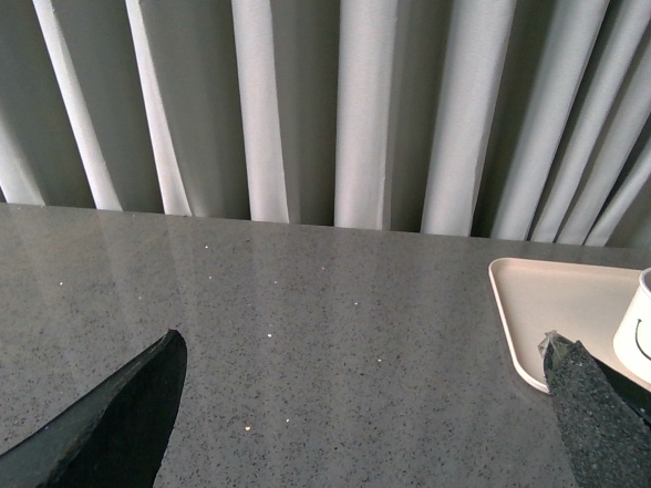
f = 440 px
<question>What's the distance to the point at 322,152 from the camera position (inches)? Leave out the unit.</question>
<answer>25.4</answer>
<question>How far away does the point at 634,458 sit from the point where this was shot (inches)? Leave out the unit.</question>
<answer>2.8</answer>
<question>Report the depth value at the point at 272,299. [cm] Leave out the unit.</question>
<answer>51.0</answer>
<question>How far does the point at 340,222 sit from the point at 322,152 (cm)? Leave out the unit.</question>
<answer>11.0</answer>
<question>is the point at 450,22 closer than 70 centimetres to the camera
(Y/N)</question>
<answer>Y</answer>
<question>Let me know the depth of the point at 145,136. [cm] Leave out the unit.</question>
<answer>66.8</answer>
